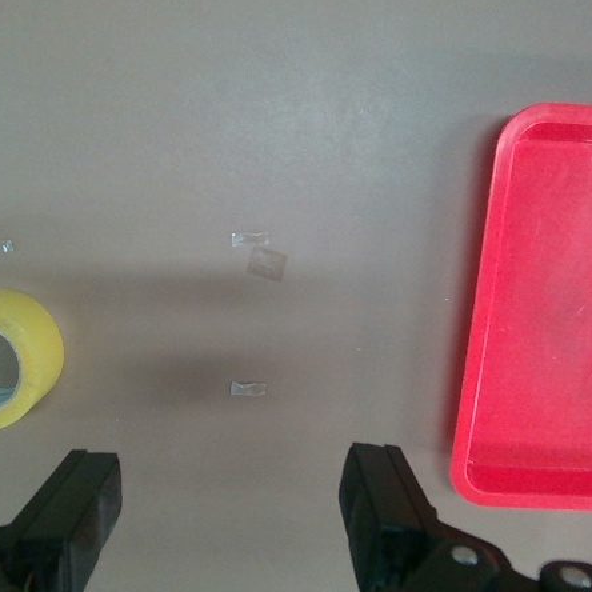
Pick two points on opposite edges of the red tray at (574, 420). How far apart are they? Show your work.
Actual size ~ 32.9 cm
Edge pixels: (570, 509), (589, 105)
Apparent size = sqrt((589 - 570)**2 + (509 - 105)**2) = 404 px
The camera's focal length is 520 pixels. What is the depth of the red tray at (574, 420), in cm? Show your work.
Distance from the camera = focal length * actual size / apparent size = 520 * 32.9 / 404 = 42.3 cm
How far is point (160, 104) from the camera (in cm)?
39.1
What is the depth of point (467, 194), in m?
0.408
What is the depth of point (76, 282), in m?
0.418
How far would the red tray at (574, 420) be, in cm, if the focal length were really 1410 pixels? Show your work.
Distance from the camera = focal length * actual size / apparent size = 1410 * 32.9 / 404 = 114.8 cm
